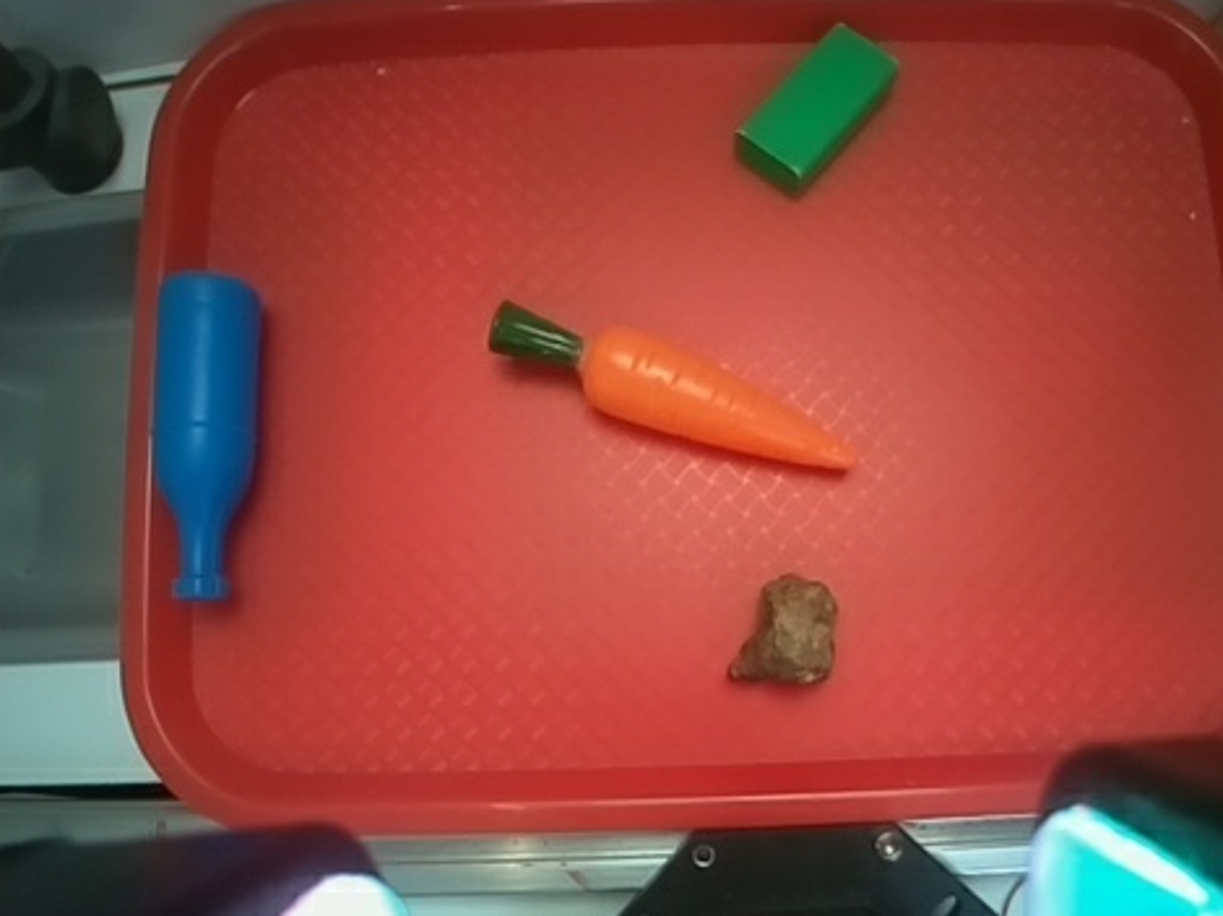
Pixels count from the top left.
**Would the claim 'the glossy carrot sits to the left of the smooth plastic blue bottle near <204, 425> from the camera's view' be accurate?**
no

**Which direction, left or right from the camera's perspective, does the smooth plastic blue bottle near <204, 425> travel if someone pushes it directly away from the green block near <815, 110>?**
left

